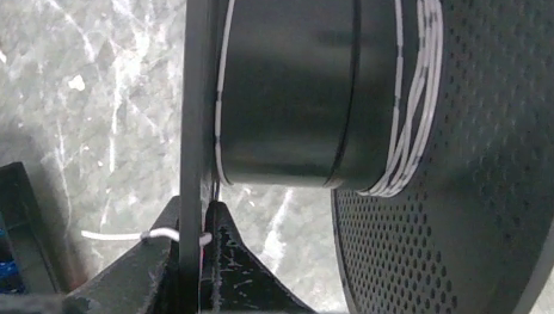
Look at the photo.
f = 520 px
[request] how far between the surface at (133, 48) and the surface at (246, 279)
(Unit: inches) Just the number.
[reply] 11.7
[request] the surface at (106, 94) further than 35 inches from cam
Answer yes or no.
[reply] No
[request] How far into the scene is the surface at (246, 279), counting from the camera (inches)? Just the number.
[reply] 3.4
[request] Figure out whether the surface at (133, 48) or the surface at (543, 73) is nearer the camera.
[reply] surface at (543, 73)
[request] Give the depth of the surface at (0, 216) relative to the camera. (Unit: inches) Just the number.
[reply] 13.9
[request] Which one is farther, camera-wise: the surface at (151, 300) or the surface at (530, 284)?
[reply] surface at (530, 284)
